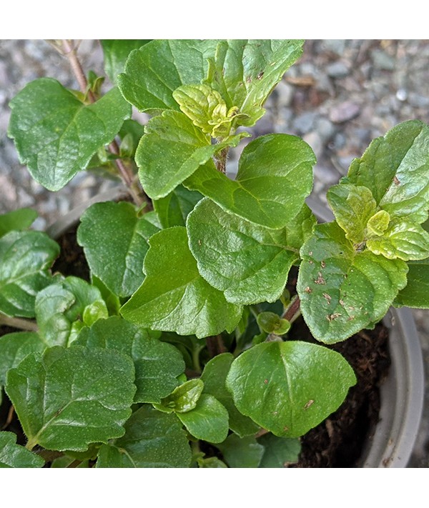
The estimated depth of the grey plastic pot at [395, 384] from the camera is 30.6 centimeters.
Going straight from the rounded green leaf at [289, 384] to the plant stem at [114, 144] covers 9.4 centimeters.
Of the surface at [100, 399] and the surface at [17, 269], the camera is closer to the surface at [100, 399].
